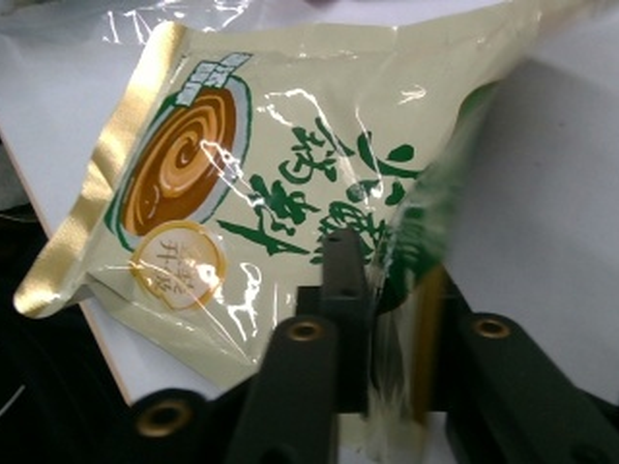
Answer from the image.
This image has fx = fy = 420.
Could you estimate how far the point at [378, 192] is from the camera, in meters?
Estimated at 0.104 m.
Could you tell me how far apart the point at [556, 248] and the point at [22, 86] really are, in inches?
~10.7 in
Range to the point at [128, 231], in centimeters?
13.5 cm, roughly.
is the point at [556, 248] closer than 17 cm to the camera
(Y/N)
Y.
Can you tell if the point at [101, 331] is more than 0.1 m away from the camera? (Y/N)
Y.
